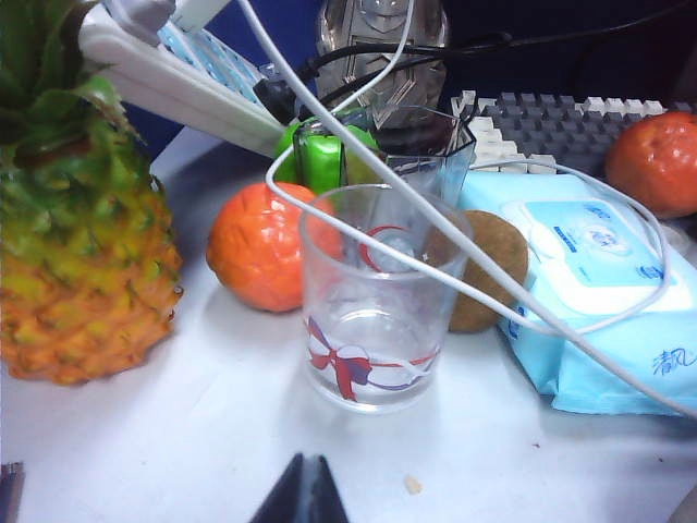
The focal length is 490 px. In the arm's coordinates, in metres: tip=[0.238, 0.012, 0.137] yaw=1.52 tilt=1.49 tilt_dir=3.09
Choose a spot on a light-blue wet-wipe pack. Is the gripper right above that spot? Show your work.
Light-blue wet-wipe pack: pixel (592, 294)
Where the gripper would land: below the picture
Error right in the picture ≈ 0.137 m
Error up in the picture ≈ 0.160 m
Picture right, in the arm's axes = (cos(yaw), sin(yaw)) = (cos(1.52), sin(1.52)) = (0.051, 0.999)
Picture up, in the arm's axes = (-sin(yaw), cos(yaw)) = (-0.999, 0.051)
Move = error right × picture right + error up × picture up = 0.137 × (0.051, 0.999) + 0.160 × (-0.999, 0.051) = (-0.153, 0.145) m
Goal = tip + move = (0.238, 0.012) + (-0.153, 0.145) = (0.085, 0.157) m
Distance to move = √((-0.153)² + 0.145²) = 0.211 m
Lined up (within 0.02 m)? 0.211 ≥ 0.02, so no
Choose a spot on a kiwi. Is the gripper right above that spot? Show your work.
Kiwi: pixel (502, 241)
Where the gripper would land: below the picture
Error right in the picture ≈ 0.085 m
Error up in the picture ≈ 0.171 m
Picture right, in the arm's axes = (cos(yaw), sin(yaw)) = (cos(1.52), sin(1.52)) = (0.051, 0.999)
Picture up, in the arm's axes = (-sin(yaw), cos(yaw)) = (-0.999, 0.051)
Move = error right × picture right + error up × picture up = 0.085 × (0.051, 0.999) + 0.171 × (-0.999, 0.051) = (-0.166, 0.094) m
Goal = tip + move = (0.238, 0.012) + (-0.166, 0.094) = (0.072, 0.106) m
Distance to move = √((-0.166)² + 0.094²) = 0.191 m
Lined up (within 0.02 m)? 0.191 ≥ 0.02, so no
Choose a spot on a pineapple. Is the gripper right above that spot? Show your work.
Pineapple: pixel (76, 218)
Where the gripper would land: below the picture
Error right in the picture ≈ -0.105 m
Error up in the picture ≈ 0.117 m
Picture right, in the arm's axes = (cos(yaw), sin(yaw)) = (cos(1.52), sin(1.52)) = (0.051, 0.999)
Picture up, in the arm's axes = (-sin(yaw), cos(yaw)) = (-0.999, 0.051)
Move = error right × picture right + error up × picture up = -0.105 × (0.051, 0.999) + 0.117 × (-0.999, 0.051) = (-0.122, -0.099) m
Goal = tip + move = (0.238, 0.012) + (-0.122, -0.099) = (0.116, -0.087) m
Distance to move = √((-0.122)² + (-0.099)²) = 0.157 m
Lined up (within 0.02 m)? 0.157 ≥ 0.02, so no
